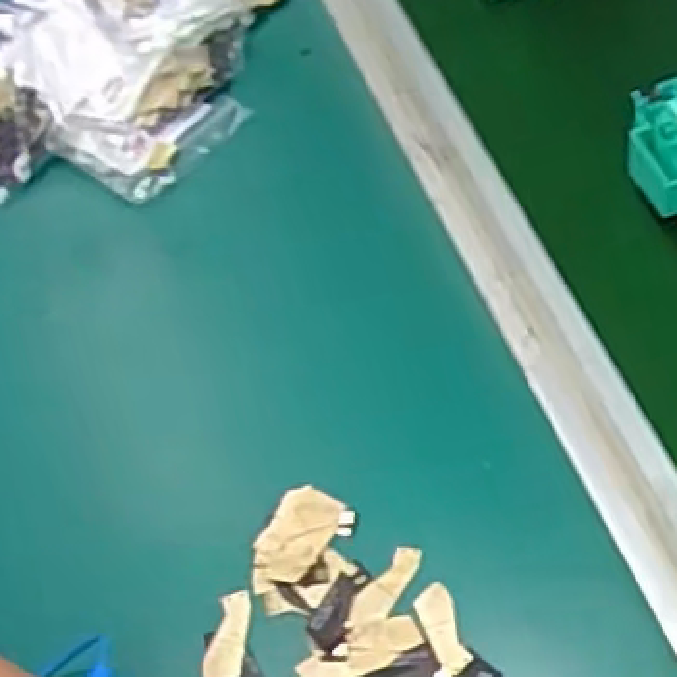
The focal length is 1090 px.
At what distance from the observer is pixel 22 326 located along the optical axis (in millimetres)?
567

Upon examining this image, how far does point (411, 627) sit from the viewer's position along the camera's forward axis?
16.07 inches

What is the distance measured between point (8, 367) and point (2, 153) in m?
0.108

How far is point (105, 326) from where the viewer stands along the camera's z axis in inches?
21.55

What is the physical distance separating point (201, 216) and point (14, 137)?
0.108m

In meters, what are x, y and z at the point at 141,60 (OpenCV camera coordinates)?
(-0.099, -0.141, 0.606)

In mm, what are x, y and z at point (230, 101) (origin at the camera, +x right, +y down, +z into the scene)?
(-54, -121, 602)

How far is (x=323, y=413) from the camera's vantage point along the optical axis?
1.714ft

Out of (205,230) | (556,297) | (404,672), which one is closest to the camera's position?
(404,672)

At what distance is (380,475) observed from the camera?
20.33 inches

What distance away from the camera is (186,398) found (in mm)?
534

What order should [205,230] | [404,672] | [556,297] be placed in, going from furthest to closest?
[205,230] → [556,297] → [404,672]

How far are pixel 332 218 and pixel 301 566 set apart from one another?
190mm

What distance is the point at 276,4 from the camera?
2.119 ft

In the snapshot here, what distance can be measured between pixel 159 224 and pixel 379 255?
0.110 meters

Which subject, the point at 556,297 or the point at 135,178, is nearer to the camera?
the point at 556,297

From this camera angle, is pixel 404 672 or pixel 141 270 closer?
pixel 404 672

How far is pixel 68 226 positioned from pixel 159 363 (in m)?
0.083

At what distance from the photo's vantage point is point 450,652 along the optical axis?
40.1 centimetres

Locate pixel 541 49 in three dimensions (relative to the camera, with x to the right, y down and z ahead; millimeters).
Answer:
(141, -198, 773)

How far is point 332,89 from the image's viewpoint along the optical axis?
1.975 feet

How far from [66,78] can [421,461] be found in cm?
27.7

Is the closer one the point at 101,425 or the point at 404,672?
the point at 404,672
